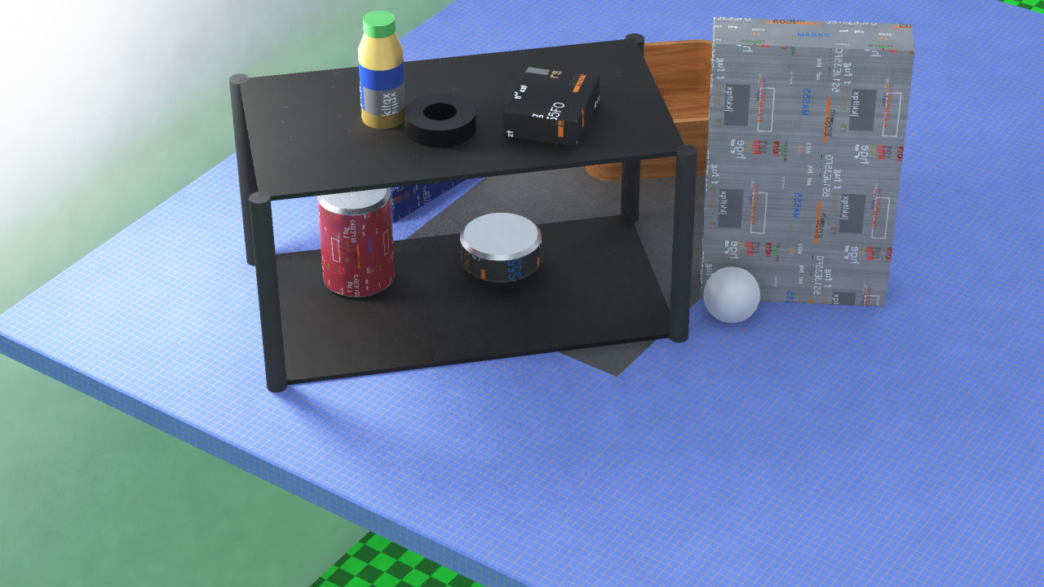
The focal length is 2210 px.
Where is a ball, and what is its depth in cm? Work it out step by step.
Pixel: (732, 294)
Edges: (704, 294), (759, 294)
Apparent size = 759 - 704 = 55 px
Actual size: about 5.5 cm
Depth = focal length * actual size / apparent size = 2210 * 5.5 / 55 = 221.0 cm
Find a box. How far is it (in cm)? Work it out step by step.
Pixel: (806, 156)
Edges: (707, 155), (901, 166)
Apparent size = sqrt((901 - 707)^2 + (166 - 155)^2) = 194 px
Actual size: about 18.8 cm
Depth = focal length * actual size / apparent size = 2210 * 18.8 / 194 = 214.2 cm
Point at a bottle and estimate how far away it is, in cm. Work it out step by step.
Pixel: (381, 72)
Edges: (378, 10), (384, 128)
Apparent size = sqrt((384 - 378)^2 + (128 - 10)^2) = 118 px
Actual size: about 11.5 cm
Depth = focal length * actual size / apparent size = 2210 * 11.5 / 118 = 215.4 cm
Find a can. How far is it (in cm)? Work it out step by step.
Pixel: (501, 247)
Edges: (460, 247), (541, 247)
Apparent size = 541 - 460 = 81 px
Actual size: about 8.3 cm
Depth = focal length * actual size / apparent size = 2210 * 8.3 / 81 = 226.5 cm
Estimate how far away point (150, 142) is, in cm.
250.2
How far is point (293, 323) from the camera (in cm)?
222.7
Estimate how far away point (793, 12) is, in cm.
274.4
